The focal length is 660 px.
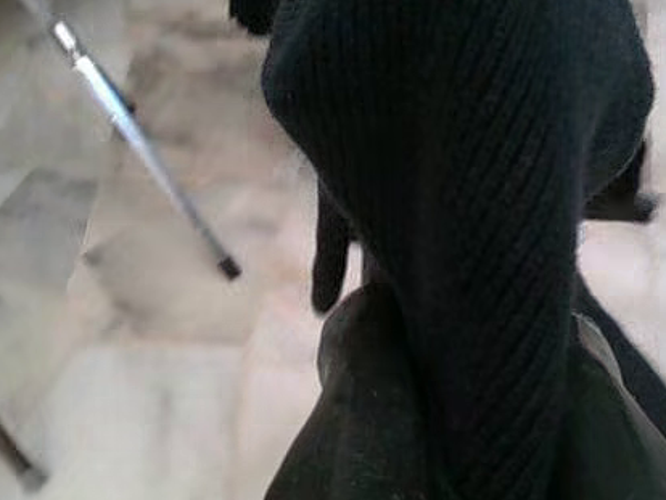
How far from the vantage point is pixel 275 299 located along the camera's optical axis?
36.61 inches

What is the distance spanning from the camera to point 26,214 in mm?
1129

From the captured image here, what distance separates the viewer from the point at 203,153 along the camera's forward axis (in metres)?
1.12

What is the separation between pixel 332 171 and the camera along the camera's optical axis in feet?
0.24

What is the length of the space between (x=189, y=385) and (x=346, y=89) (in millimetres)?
865

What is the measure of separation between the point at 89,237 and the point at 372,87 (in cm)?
107.4

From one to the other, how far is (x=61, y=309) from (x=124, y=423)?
22.1 centimetres

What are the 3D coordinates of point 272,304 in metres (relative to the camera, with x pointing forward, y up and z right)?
(0.926, -0.077, -0.084)

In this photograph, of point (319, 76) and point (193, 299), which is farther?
point (193, 299)

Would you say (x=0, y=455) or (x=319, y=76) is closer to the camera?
(x=319, y=76)

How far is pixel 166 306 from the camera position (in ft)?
3.16

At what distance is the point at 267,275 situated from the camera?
0.96 m

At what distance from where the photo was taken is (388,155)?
6.7 cm

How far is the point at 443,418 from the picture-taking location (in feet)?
0.19

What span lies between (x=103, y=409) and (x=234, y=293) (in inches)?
9.06

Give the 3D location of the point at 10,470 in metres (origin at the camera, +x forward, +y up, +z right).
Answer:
(0.877, -0.288, -0.418)

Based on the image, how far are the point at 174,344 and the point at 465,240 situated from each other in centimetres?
90.6

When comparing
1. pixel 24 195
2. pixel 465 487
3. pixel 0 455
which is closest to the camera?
pixel 465 487

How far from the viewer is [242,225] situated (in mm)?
1017

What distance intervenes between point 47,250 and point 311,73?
3.598ft

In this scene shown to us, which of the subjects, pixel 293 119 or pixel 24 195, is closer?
pixel 293 119

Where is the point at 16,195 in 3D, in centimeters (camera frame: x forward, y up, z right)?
(116.0, 8.9, -52.5)

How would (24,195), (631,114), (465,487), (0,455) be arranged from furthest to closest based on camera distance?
(24,195) → (0,455) → (631,114) → (465,487)
